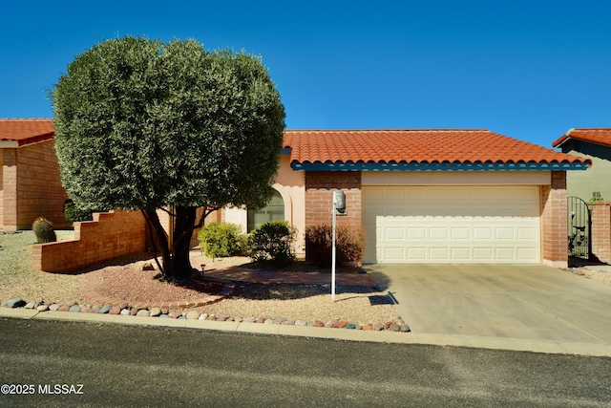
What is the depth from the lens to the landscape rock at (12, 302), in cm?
554.7
